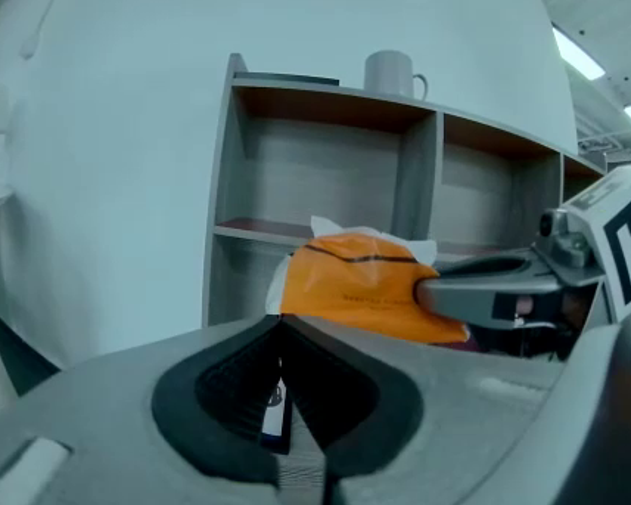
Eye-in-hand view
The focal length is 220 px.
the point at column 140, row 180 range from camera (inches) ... 15
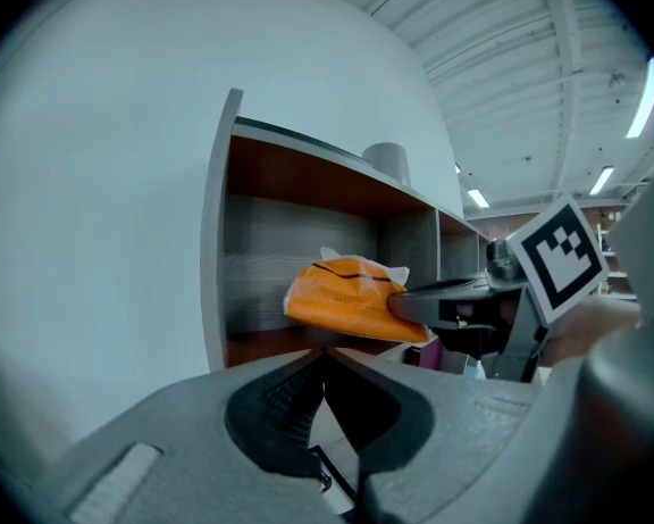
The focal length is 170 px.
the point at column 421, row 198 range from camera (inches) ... 9
